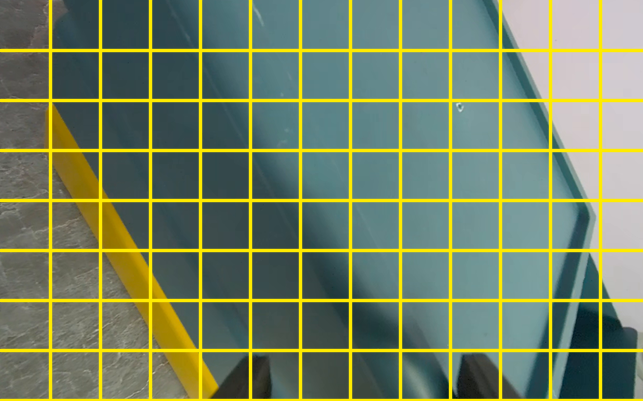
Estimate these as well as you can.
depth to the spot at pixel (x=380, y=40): 117 mm.
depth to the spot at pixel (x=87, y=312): 247 mm.
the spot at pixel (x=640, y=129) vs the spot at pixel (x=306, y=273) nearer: The spot at pixel (x=306, y=273).
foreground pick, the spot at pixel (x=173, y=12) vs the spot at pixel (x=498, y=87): The spot at pixel (x=173, y=12).
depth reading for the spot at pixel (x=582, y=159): 590 mm.
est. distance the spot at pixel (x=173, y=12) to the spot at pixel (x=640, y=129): 710 mm.
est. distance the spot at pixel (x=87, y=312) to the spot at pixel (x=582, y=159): 718 mm.
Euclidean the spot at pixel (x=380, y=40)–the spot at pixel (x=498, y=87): 86 mm.
